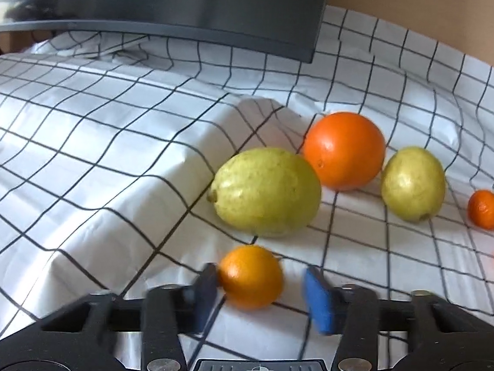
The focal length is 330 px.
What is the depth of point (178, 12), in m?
0.340
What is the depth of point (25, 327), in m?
0.062
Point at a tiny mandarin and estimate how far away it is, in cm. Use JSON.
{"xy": [249, 272], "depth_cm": 13.6}
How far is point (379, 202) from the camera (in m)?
0.293
